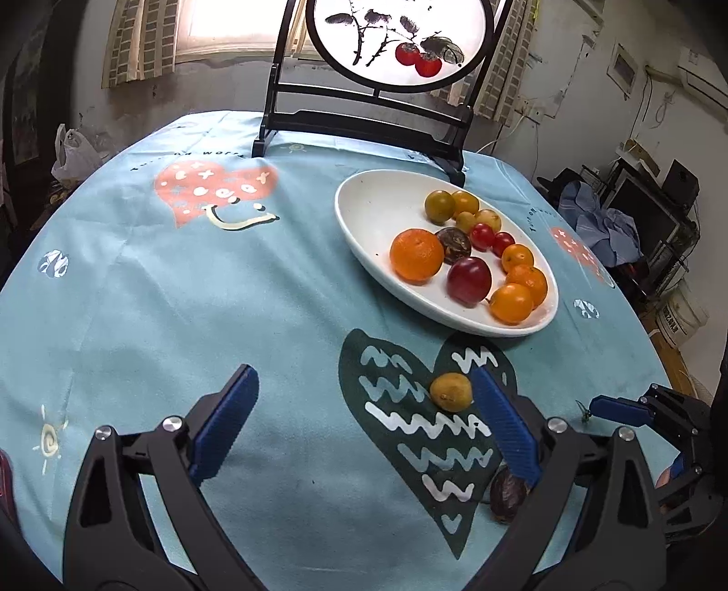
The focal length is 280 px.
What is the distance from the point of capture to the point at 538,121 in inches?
37.75

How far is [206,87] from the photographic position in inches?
28.85

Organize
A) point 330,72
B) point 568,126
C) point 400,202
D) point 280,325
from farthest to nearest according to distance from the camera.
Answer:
point 568,126 > point 330,72 > point 400,202 > point 280,325

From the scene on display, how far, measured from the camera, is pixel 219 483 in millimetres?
106

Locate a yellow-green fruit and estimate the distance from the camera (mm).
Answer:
(450, 392), 159 mm

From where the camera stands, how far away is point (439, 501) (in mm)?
125

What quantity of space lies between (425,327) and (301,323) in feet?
0.309

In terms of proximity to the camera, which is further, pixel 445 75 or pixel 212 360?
pixel 445 75

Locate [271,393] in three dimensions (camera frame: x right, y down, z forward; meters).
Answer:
(-0.055, 0.063, 0.151)

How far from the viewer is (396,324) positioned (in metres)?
0.209

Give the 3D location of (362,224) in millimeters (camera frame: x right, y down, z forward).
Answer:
(-1, -65, 278)

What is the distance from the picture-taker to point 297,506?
109 mm

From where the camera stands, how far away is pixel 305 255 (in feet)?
0.776

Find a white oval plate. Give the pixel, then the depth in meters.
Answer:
(364, 213), 0.293 meters

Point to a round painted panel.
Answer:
(396, 41)

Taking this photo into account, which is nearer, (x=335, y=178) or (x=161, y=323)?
(x=161, y=323)

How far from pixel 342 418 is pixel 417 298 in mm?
90

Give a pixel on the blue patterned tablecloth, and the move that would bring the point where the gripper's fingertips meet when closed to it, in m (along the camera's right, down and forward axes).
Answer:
(181, 296), offset (-0.134, -0.029, 0.044)

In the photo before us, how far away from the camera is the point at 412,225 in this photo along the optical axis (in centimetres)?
30.7

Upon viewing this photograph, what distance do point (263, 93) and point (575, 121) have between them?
145.4cm

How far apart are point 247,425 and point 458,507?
134 mm
